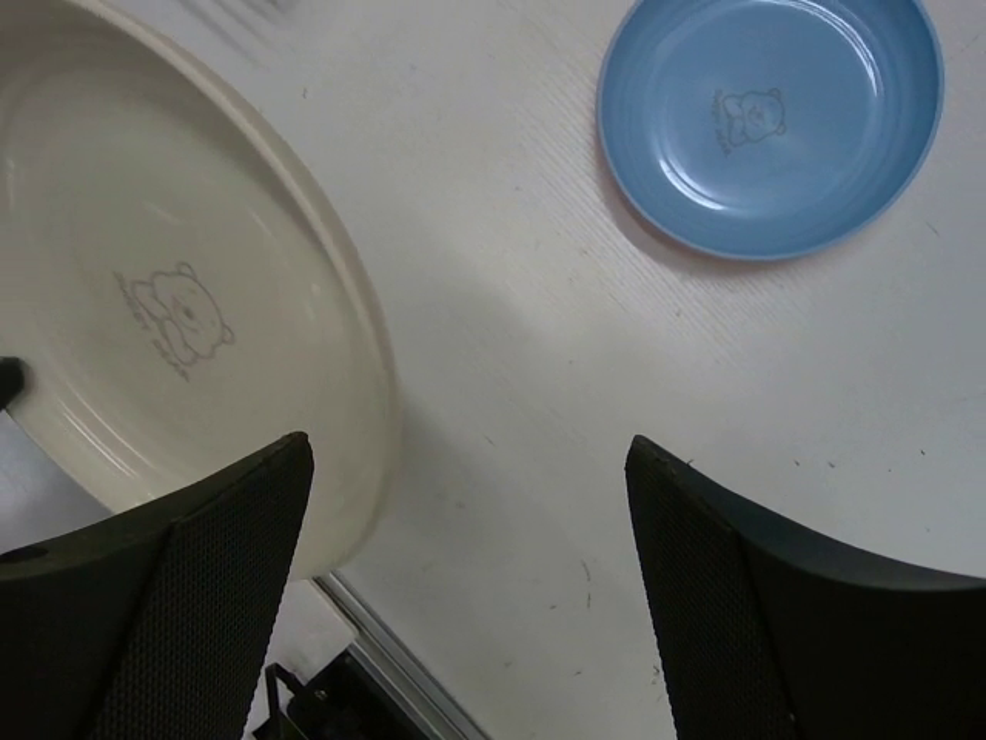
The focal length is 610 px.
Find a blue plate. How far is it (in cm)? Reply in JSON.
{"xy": [771, 116], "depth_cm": 38.5}
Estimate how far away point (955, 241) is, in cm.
38.0
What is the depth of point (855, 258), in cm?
39.0
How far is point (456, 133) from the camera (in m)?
0.428
